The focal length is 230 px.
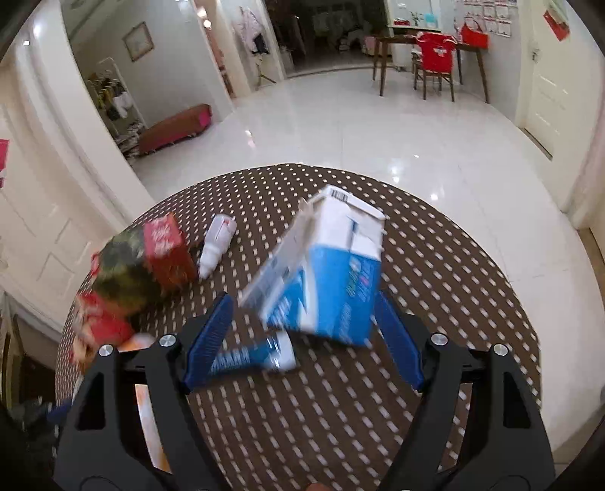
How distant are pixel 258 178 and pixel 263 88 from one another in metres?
4.181

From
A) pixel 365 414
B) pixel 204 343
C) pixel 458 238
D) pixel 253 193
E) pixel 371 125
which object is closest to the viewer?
pixel 204 343

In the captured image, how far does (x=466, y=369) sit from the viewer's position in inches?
2.10

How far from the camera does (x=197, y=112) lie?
7.998 ft

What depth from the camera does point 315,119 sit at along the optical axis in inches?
81.44

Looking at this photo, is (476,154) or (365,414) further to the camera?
(476,154)

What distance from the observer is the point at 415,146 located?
146.5cm

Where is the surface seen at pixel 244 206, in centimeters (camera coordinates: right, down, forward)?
(-6.3, -3.1, 24.6)

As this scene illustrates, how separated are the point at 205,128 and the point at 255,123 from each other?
90.5 centimetres

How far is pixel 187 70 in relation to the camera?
2.235 metres

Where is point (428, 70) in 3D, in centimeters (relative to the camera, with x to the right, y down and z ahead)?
(133.0, -175.4, 176.1)

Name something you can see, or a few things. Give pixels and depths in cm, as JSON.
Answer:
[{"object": "blue-and-white tube", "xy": [257, 355], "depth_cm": 13.8}, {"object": "tilted blue-and-white carton", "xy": [325, 272], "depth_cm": 11.5}, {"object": "red box", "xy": [166, 249], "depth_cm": 17.1}, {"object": "white bottle", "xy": [217, 246], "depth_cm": 20.4}]

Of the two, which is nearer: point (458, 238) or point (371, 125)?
point (458, 238)

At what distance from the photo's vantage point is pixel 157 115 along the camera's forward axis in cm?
268.1

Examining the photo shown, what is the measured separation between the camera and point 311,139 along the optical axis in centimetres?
179.1

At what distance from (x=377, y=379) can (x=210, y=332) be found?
0.097 m

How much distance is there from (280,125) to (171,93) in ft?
6.176

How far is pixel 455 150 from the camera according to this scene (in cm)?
135.5
